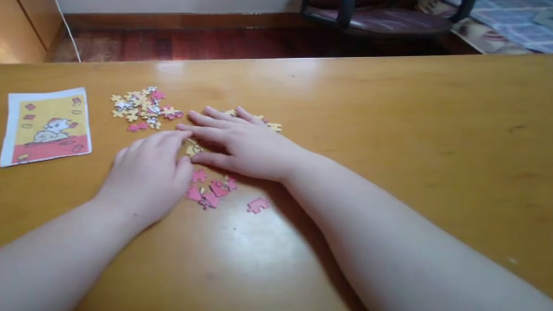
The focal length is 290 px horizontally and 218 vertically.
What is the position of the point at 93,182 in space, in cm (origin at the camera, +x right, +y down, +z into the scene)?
(-20.8, 4.7, 31.7)

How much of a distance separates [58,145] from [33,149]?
0.098 feet

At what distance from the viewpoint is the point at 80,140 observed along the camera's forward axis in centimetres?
33.0

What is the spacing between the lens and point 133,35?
1406 mm

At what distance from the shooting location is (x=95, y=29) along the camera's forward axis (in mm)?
1349

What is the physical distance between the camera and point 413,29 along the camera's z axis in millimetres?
1268

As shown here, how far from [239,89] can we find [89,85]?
0.239 metres

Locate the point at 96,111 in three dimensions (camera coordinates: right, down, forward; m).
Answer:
(-0.248, -0.074, 0.358)

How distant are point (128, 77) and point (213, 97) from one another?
149 millimetres

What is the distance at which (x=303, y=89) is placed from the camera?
0.481 meters

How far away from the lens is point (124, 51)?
4.408 feet

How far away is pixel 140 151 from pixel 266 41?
163.6cm

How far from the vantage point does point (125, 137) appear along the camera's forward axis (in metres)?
0.353

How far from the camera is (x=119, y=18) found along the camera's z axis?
1.384 m

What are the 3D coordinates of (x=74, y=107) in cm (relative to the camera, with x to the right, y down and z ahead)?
(-28.0, -8.1, 35.1)

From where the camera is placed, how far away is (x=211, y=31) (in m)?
1.600

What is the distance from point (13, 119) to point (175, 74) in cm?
25.7

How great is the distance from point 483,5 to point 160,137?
185.3 centimetres
